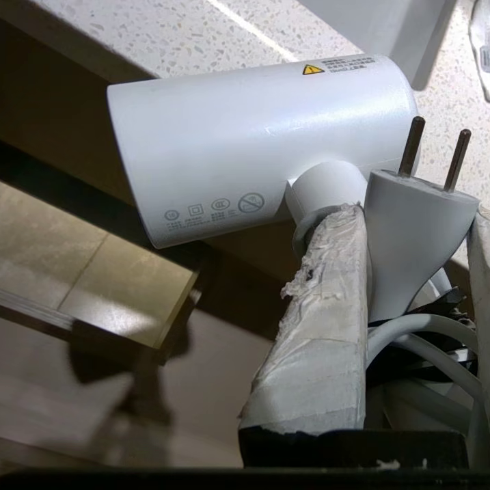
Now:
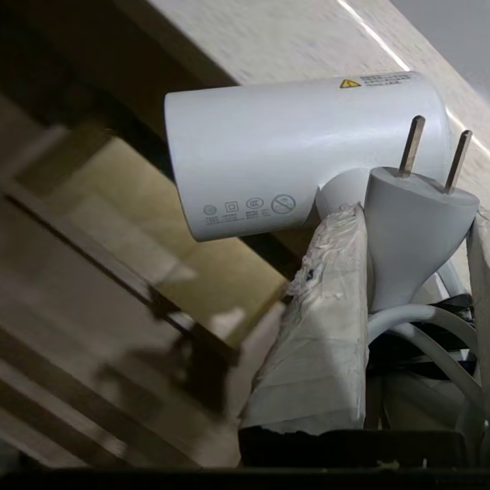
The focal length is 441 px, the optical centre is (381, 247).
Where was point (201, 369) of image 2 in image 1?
[126, 388]
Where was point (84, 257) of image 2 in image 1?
out of view
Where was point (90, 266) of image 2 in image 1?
out of view
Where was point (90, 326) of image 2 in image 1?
out of view
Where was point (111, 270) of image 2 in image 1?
out of view
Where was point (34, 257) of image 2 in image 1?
out of view
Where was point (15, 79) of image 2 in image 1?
out of view
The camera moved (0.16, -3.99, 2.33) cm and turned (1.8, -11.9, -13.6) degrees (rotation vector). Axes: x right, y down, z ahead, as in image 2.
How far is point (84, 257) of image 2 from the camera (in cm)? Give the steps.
Match in image 1: out of view, so can't triangulate
Depth ≈ 63.2 cm
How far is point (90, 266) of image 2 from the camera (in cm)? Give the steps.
Match in image 1: out of view, so can't triangulate
Depth ≈ 63.5 cm
